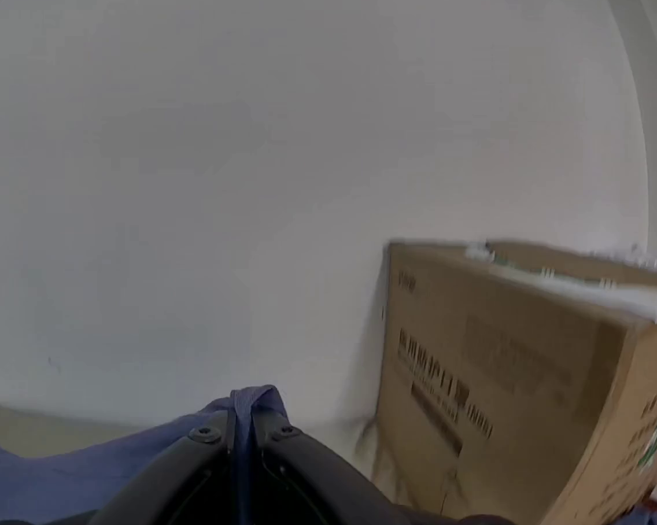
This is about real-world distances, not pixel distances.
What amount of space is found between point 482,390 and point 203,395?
0.671m

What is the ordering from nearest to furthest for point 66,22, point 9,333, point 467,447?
point 467,447 → point 66,22 → point 9,333

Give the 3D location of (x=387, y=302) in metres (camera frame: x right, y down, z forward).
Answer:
(0.148, 0.097, 0.806)

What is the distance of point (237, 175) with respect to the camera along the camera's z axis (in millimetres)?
709

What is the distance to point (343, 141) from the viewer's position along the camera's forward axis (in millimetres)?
745

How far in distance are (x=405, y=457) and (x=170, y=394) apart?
608 millimetres

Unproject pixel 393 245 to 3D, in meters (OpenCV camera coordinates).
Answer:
(0.155, -0.040, 0.777)

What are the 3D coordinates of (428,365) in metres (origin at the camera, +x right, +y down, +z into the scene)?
(0.193, 0.187, 0.589)

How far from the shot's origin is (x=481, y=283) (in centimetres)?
44.1

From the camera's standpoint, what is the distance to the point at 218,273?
0.735 metres

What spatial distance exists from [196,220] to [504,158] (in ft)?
2.737

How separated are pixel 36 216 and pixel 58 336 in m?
0.342

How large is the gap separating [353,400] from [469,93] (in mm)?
889

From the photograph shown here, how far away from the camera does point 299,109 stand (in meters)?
0.713

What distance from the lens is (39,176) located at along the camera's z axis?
596mm

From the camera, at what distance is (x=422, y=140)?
2.559 feet

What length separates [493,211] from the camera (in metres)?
0.848

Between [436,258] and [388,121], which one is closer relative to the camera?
[436,258]

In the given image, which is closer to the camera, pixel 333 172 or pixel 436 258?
pixel 436 258

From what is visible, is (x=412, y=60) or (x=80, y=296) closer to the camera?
(x=80, y=296)

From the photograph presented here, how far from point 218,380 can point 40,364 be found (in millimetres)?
557

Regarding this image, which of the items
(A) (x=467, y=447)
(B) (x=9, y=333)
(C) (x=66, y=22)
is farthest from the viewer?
(B) (x=9, y=333)

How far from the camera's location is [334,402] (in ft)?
2.796
